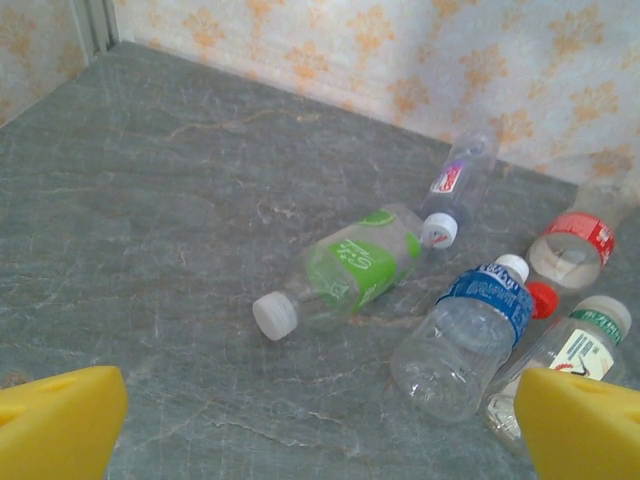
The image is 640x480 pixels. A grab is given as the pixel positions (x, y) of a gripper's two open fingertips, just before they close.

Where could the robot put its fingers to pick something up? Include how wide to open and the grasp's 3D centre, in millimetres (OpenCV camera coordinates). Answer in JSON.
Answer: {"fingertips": [[311, 241], [377, 318]], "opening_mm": 85, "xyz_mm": [22, 30, 319]}

